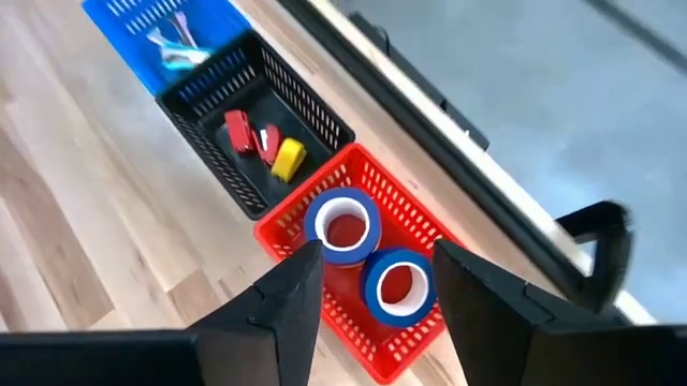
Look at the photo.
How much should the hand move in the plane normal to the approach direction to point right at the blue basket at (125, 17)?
left by 0.260 metres / up by 0.105 metres
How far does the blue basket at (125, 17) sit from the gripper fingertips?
0.433 metres
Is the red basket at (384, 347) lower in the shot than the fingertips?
yes
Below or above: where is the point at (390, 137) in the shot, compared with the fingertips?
above
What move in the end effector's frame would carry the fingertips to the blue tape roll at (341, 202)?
left by 0.016 metres / down by 0.052 metres / forward by 0.170 metres
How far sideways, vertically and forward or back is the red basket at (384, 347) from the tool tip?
right by 0.020 metres / down by 0.165 metres / forward by 0.127 metres
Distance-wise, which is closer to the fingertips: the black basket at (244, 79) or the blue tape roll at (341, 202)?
the blue tape roll
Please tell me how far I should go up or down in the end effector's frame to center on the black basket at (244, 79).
up by 0.039 metres
